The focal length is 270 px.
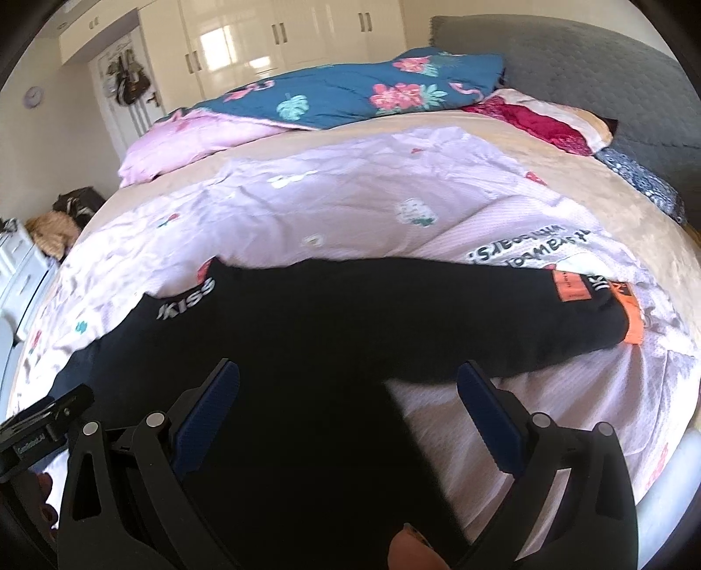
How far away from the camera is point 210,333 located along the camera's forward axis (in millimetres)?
257

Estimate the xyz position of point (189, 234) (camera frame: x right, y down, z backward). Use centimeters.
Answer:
(-28.9, -9.8, -42.2)

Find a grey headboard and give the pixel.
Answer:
[570, 65]

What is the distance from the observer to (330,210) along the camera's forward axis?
1.296 feet

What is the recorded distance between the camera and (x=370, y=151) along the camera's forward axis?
20.61 inches

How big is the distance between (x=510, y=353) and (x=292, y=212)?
36.1 centimetres

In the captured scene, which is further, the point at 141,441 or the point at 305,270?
the point at 305,270

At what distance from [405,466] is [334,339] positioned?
121 mm

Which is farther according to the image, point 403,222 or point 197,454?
point 403,222

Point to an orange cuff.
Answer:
[631,321]

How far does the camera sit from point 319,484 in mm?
145

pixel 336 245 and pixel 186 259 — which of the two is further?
pixel 186 259

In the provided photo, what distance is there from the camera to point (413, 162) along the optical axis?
47.0 cm

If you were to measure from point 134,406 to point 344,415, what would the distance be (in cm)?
23.1

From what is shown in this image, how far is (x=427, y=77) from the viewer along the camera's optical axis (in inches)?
30.07

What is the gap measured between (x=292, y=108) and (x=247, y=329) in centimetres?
87.1

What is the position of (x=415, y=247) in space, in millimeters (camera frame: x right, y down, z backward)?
(80, -49, -308)

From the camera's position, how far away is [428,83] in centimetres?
76.3

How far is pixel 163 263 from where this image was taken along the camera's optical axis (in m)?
0.377
